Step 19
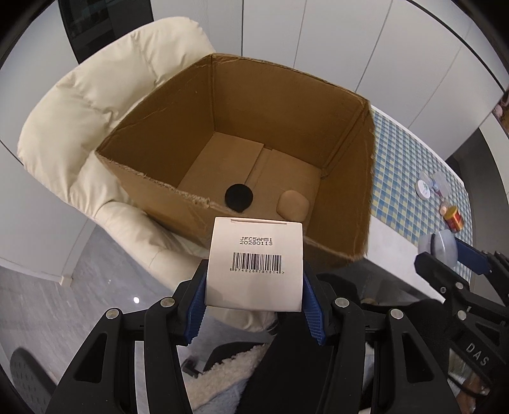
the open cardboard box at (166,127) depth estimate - 0.270 m.
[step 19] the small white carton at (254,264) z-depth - 0.097 m.
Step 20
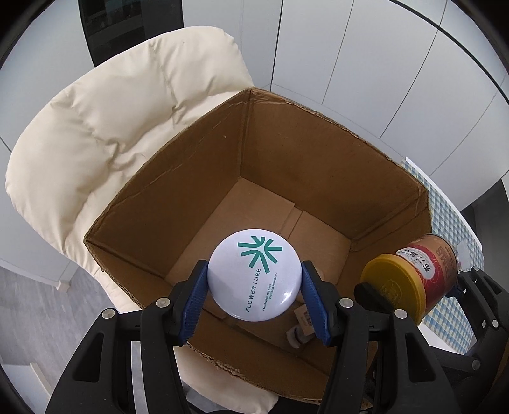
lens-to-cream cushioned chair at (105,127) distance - 0.218 m.
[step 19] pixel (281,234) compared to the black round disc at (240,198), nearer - Pixel (281,234).
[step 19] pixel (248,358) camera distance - 0.232 m.
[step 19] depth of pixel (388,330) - 0.052 m.
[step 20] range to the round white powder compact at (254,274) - 0.107 m.
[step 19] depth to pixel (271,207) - 0.383 m.
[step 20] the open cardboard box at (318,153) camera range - 0.265 m.
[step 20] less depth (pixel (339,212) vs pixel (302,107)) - Pixel (302,107).
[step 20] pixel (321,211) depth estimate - 0.363 m.
